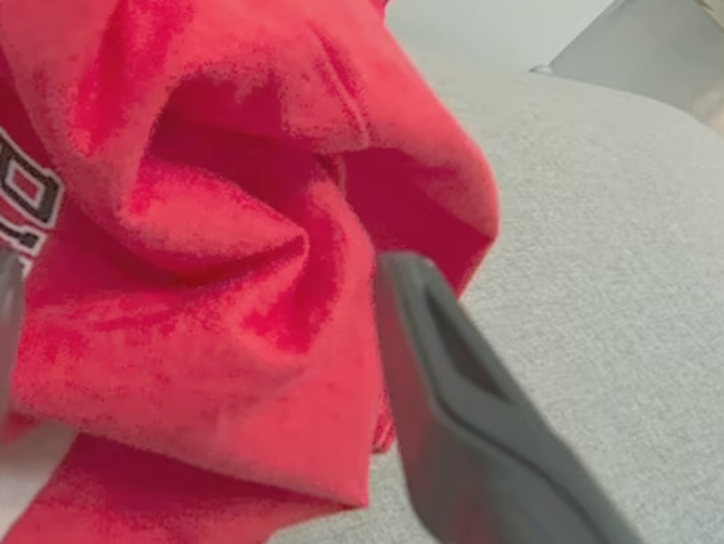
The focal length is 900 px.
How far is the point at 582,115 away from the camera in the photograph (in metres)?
0.603

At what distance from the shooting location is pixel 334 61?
0.125 meters

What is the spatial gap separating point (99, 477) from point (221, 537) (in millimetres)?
22

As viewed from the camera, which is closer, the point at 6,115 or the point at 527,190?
the point at 6,115

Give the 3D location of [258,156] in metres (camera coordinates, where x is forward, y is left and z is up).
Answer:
(0.132, 0.015, 0.017)

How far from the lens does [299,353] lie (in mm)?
134

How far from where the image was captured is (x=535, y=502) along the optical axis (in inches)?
3.11

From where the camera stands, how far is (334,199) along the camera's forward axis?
14.0cm

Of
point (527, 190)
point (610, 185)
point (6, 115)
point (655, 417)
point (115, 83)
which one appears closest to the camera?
point (115, 83)

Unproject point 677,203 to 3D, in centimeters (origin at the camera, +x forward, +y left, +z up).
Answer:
(61.0, -19.2, 4.4)

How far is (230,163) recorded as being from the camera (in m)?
0.131

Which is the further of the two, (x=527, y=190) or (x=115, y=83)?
(x=527, y=190)

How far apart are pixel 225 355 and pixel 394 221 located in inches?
1.80

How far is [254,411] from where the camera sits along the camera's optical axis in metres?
0.133

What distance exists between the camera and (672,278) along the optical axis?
0.521 meters

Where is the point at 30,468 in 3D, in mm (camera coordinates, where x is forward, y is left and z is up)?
(135, 51, -31)

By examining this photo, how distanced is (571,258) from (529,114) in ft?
0.424

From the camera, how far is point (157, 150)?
0.124 meters

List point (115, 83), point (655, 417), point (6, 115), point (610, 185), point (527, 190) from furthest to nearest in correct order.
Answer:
point (610, 185) → point (527, 190) → point (655, 417) → point (6, 115) → point (115, 83)

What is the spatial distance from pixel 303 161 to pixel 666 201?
1.654ft

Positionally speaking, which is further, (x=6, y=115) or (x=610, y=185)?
(x=610, y=185)

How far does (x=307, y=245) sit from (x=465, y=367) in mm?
51

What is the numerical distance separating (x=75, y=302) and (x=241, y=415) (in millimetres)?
29
